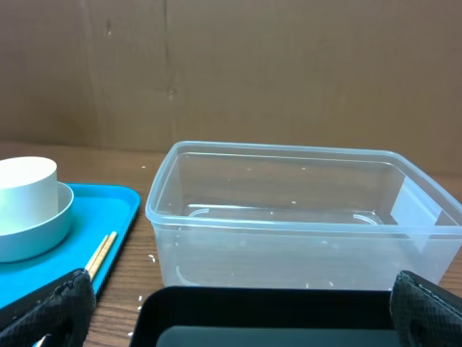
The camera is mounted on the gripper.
- Please estimate how far the bowl at x=9, y=236 lies ahead of the gripper tips along its pointing axis. Give it in cm. Just the number.
= 17.9
- Report the horizontal and vertical correction that brings the gripper in line with the black tray at x=253, y=293. Give it in cm.
= right: 1.0; down: 13.6
- Measured only along the gripper's pointing direction, how far away from the fingertips is the white cup at x=17, y=185 (cm)? Just the number.
= 20.3
- The teal tray at x=80, y=231 — depth (cm)? Just the number.
= 39.1
- Test item: indicate whether the white cup at x=17, y=185 is located left or right of the gripper.
= left
- how much further does the gripper need to advance to be level with the black tray at x=253, y=293
Give it in cm. Just the number.
= 13.0
- For alignment with the teal tray at x=80, y=231, would you move the gripper left or right?
= left
- Which direction and how far sideways to align the fingertips with the bowl at x=9, y=236 (cm)?
= left: 23.1
